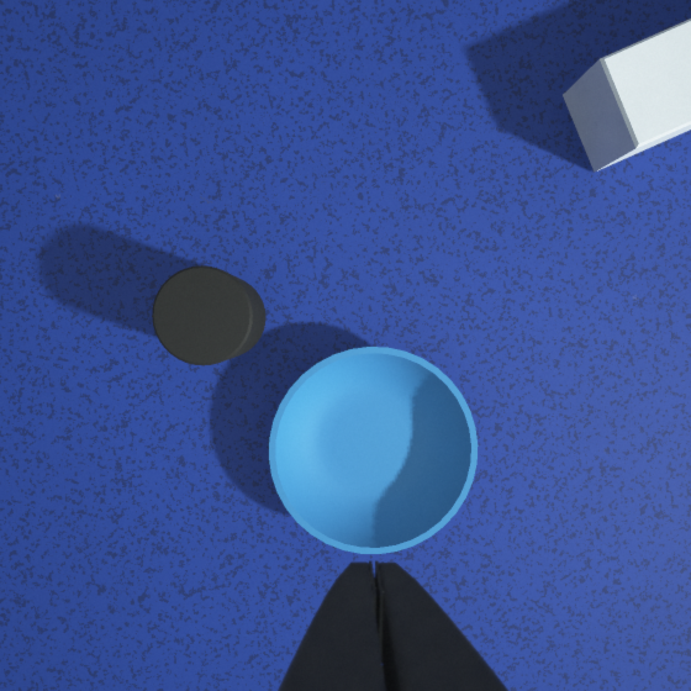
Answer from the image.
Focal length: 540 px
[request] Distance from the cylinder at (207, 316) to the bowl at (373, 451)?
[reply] approximately 10.5 cm
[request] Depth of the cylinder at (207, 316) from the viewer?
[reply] approximately 21.5 cm
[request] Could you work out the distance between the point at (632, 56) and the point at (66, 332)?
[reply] approximately 28.2 cm
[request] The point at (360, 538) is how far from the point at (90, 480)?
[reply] approximately 13.5 cm
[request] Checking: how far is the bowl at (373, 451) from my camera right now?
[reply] approximately 26.4 cm
